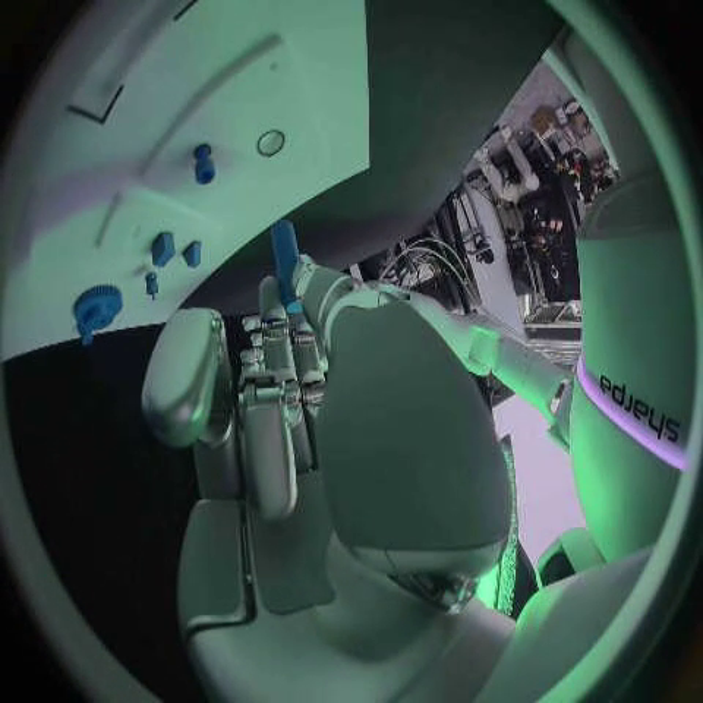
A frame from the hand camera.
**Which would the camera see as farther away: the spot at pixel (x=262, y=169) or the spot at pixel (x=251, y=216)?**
the spot at pixel (x=251, y=216)

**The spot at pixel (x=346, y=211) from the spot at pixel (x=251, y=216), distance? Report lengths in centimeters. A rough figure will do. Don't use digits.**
sixteen centimetres

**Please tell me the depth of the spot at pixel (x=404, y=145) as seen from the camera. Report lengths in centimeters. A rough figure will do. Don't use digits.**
eighteen centimetres

